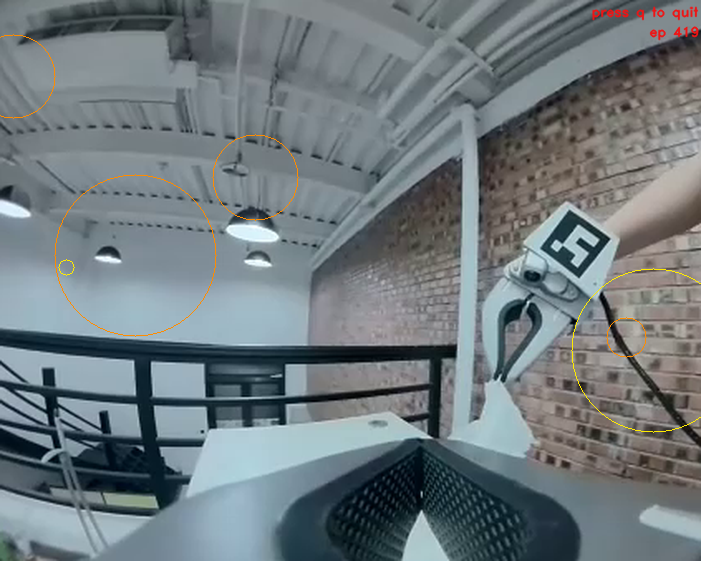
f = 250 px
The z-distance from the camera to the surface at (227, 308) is 5.6 meters.
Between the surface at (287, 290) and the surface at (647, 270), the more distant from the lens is the surface at (287, 290).
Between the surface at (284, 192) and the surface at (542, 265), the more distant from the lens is the surface at (284, 192).
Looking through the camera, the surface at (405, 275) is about 2.2 meters away.
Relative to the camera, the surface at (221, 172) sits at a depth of 3.5 meters.
